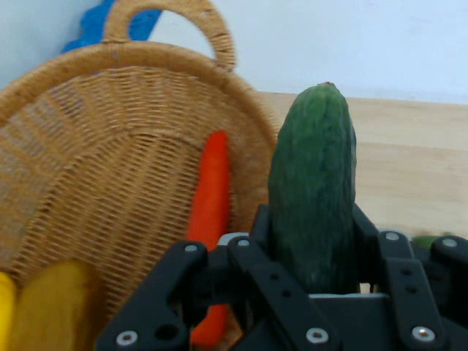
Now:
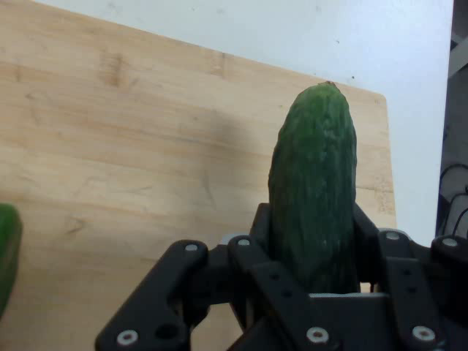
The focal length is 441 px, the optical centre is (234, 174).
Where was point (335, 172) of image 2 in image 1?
moved
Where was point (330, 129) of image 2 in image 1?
moved
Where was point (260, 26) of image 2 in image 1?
out of view
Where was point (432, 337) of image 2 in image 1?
on the gripper
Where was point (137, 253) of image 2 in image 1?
out of view
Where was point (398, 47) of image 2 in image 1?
out of view
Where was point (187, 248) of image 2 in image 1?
on the gripper
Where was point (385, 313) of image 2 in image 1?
on the gripper
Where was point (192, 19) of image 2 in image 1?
out of view
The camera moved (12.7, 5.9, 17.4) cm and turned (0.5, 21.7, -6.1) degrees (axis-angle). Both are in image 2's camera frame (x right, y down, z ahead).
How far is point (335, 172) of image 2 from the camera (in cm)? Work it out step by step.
In image 1: it moved, so can't triangulate
Depth by eye ≈ 15.8 cm
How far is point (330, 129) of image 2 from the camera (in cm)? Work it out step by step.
In image 1: it moved, so can't triangulate
Depth by eye ≈ 16.1 cm
